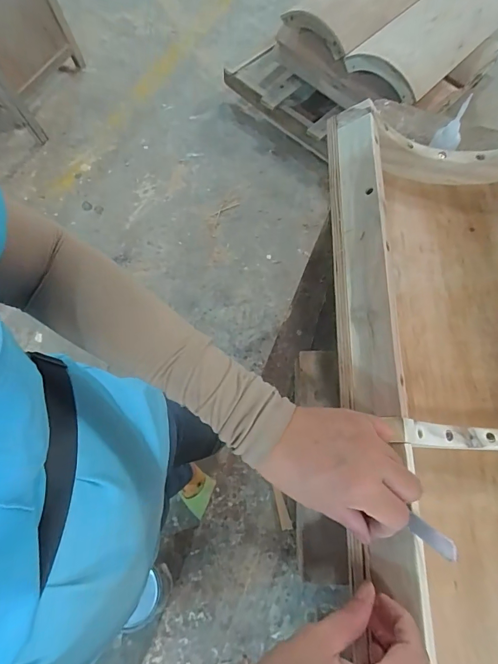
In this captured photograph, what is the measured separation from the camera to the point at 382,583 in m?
0.275

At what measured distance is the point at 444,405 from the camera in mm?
404

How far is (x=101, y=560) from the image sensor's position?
27.5 cm

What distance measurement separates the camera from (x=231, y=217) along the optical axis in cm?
148.7

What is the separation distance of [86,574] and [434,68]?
169.7 cm

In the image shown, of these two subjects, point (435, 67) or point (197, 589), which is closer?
point (197, 589)

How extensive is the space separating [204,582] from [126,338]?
0.280 metres

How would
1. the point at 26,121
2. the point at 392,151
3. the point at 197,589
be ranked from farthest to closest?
the point at 26,121, the point at 392,151, the point at 197,589

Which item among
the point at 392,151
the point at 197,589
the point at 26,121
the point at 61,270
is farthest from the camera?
the point at 26,121

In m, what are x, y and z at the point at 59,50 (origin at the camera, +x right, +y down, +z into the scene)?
(-0.807, -1.205, 1.571)

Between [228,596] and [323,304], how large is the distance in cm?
33.6

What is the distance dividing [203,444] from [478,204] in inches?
23.06

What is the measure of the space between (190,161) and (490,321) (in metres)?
1.422

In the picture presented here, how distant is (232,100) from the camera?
1.670 metres

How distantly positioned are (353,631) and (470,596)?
17.5 cm

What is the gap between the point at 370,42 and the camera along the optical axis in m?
1.354

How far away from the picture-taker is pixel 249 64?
66.97 inches

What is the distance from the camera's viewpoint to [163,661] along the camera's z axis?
0.364 m

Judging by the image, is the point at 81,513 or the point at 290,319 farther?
the point at 290,319

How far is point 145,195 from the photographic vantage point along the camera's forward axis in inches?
60.40

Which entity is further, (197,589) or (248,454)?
(197,589)

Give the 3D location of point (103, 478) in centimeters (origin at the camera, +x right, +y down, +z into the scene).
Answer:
(-11.2, 11.3, 29.0)

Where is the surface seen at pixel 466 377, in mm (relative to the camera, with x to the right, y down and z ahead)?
(251, 52, 423)
